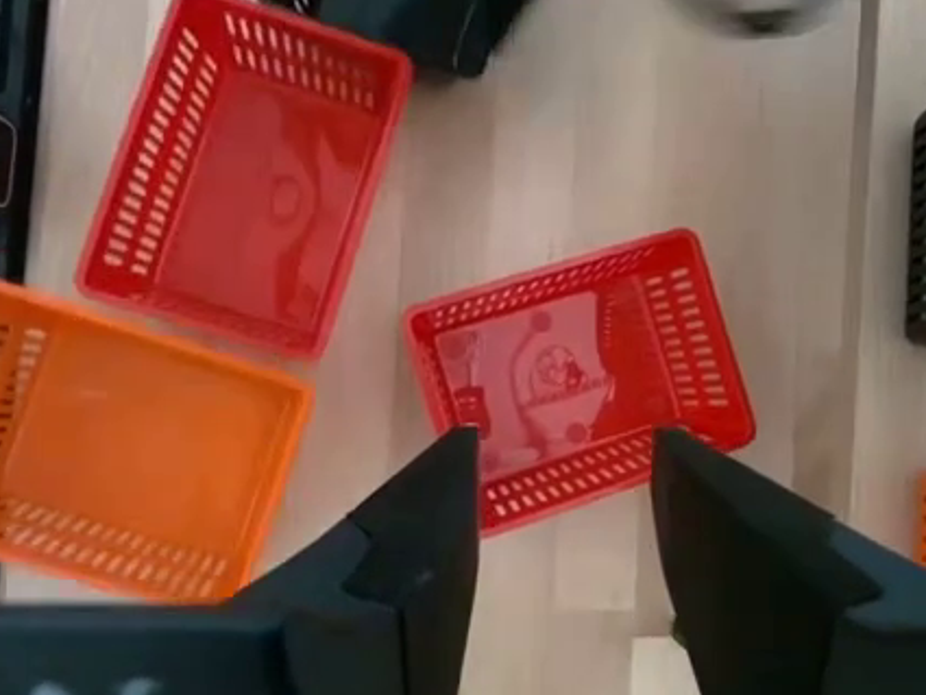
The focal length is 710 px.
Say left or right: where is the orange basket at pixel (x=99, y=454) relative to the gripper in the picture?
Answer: Left.
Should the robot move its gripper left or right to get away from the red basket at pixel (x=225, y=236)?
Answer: Right.
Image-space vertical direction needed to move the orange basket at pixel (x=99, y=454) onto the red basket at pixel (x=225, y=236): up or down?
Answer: Up.
